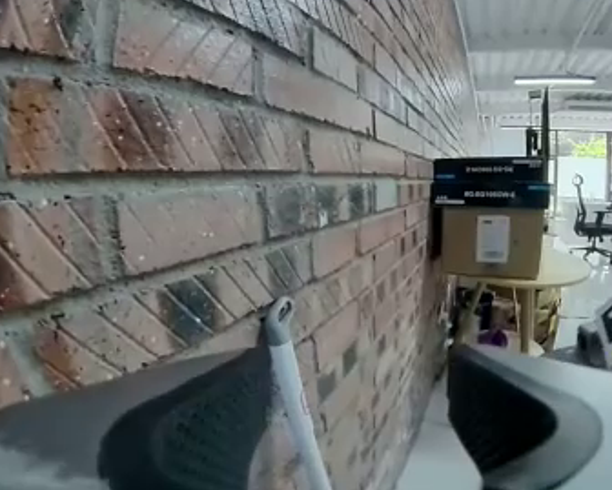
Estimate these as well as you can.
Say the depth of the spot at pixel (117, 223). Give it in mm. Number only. 146
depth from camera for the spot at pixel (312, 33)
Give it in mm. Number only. 253
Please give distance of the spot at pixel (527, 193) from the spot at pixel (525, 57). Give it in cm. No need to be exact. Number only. 377
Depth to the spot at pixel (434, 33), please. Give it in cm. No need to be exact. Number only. 78
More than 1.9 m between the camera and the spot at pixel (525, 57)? yes
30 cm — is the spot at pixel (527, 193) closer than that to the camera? no
